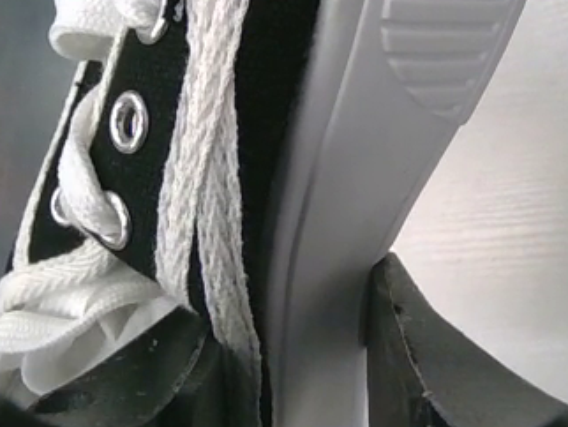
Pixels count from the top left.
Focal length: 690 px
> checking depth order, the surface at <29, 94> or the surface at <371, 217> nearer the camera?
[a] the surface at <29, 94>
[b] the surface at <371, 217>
[b] the surface at <371, 217>
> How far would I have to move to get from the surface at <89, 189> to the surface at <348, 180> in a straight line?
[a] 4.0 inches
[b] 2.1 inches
[b] 2.1 inches
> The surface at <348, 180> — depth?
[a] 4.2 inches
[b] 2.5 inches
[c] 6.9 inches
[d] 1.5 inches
[a] 4.2 inches
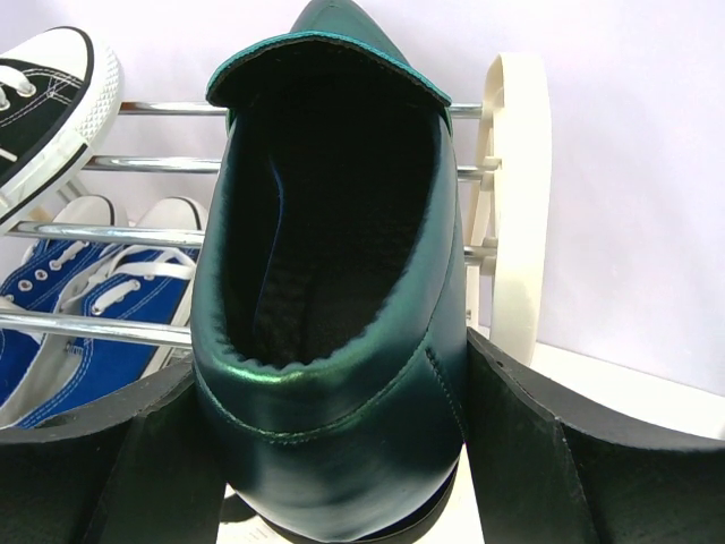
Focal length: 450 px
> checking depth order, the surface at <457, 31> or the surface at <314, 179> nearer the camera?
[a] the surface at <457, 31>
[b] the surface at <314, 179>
[b] the surface at <314, 179>
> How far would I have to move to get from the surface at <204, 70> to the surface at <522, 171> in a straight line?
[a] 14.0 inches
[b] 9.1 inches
[a] 14.0 inches
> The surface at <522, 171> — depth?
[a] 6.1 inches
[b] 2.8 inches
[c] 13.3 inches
[a] 6.1 inches
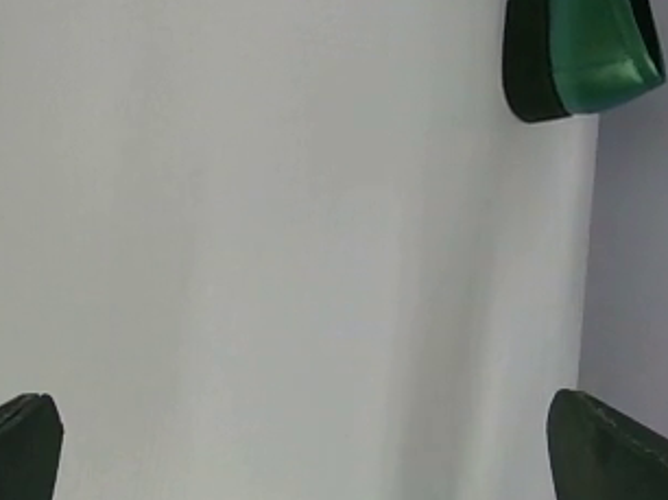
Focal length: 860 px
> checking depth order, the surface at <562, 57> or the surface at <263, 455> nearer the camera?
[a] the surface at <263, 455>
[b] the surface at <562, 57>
[a] the surface at <263, 455>
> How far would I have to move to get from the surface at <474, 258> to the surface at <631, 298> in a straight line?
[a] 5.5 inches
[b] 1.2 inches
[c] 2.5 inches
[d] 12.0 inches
[d] 12.0 inches
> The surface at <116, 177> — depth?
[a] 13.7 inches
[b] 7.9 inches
[a] 13.7 inches
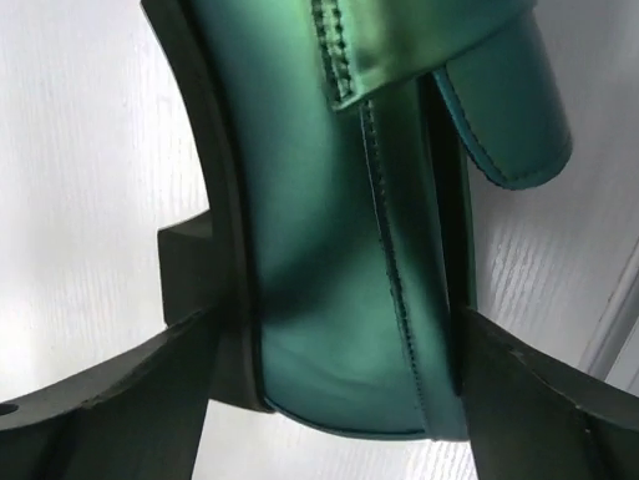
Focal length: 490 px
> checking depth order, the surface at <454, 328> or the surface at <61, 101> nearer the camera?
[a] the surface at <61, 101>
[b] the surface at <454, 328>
[b] the surface at <454, 328>
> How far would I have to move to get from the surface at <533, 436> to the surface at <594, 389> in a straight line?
0.5 inches
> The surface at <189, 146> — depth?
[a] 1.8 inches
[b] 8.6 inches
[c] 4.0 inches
[b] 8.6 inches
